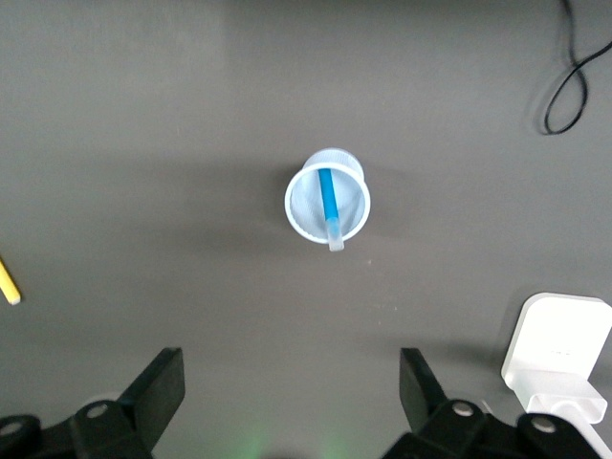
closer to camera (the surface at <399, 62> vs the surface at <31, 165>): the surface at <399, 62>
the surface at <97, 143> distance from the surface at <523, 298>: 0.628m
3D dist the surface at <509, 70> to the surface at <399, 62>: 0.126m
